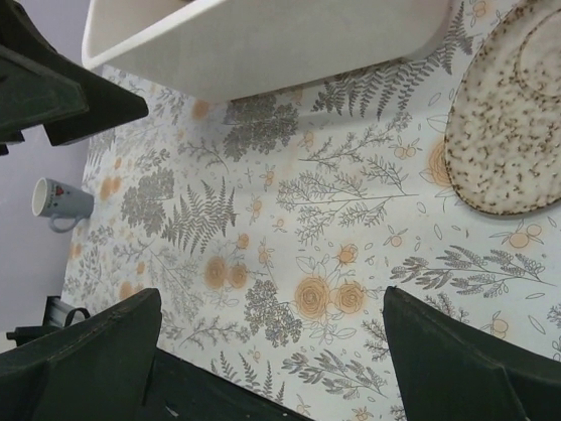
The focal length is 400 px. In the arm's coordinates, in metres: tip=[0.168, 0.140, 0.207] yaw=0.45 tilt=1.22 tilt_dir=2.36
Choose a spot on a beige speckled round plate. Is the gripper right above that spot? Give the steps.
Beige speckled round plate: pixel (522, 125)
Spot straight below the gripper: (452, 314)
Error right in the image ≈ 0.061 m
Error up in the image ≈ 0.127 m
Image right, in the arm's axes = (cos(yaw), sin(yaw)) = (cos(0.45), sin(0.45)) = (0.900, 0.435)
Image up, in the arm's axes = (-sin(yaw), cos(yaw)) = (-0.435, 0.900)
Move = error right × image right + error up × image up = 0.061 × (0.900, 0.435) + 0.127 × (-0.435, 0.900) = (0.000, 0.141) m
Goal = tip + move = (0.168, 0.140) + (0.000, 0.141) = (0.168, 0.281) m
Distance to move = √(0.000² + 0.141²) = 0.141 m
Lined up (within 0.02 m)? 0.141 ≥ 0.02, so no
